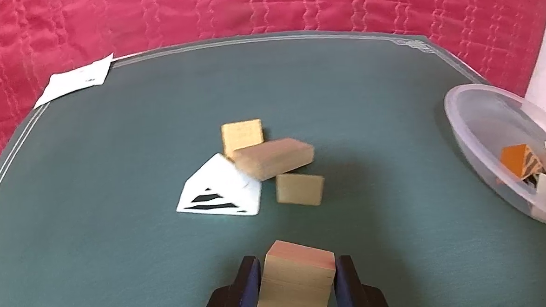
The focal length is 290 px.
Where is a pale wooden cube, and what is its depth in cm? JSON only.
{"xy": [297, 289], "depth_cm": 11.0}
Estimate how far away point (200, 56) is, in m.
0.392
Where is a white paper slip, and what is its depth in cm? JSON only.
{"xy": [75, 82], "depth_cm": 34.5}
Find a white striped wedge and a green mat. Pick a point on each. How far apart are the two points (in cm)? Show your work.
White striped wedge: at (220, 189), depth ≈ 18.0 cm
Green mat: at (89, 258), depth ≈ 15.9 cm
Offset across the image ≈ 11.0 cm
Depth offset = 18.0 − 15.9 = 2.1 cm
Straight-line distance = √(offset across the image² + depth offset²) = √(11.0² + 2.1²) = 11.2 cm
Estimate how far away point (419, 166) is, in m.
0.238
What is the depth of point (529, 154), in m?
0.207
